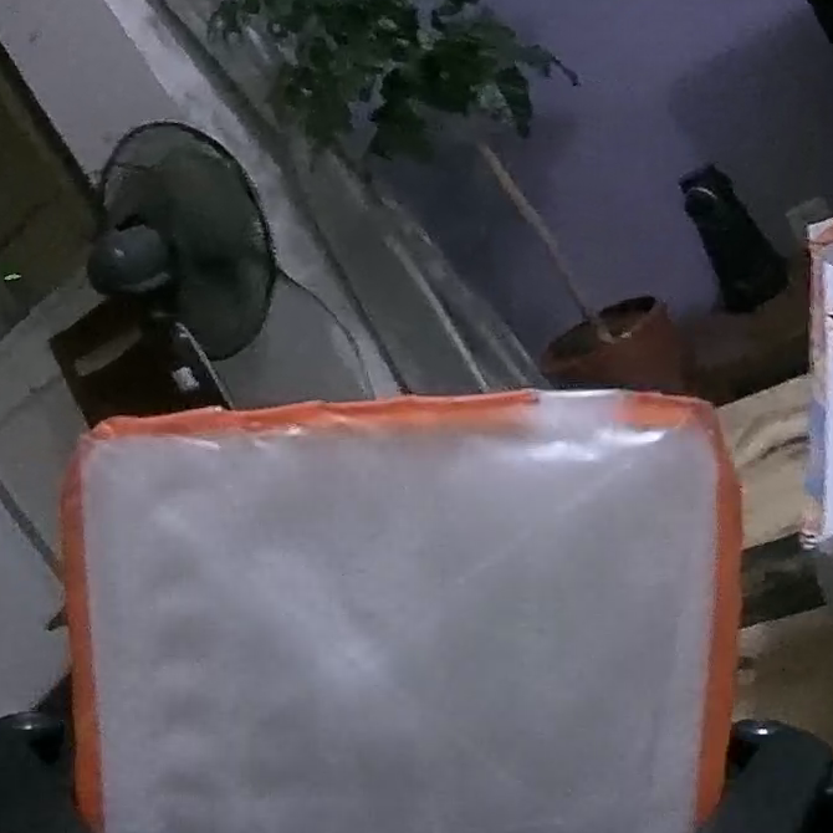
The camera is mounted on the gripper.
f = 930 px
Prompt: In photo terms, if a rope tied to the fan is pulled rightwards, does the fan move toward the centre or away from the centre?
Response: Toward the centre.

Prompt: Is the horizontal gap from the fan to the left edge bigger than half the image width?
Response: No.

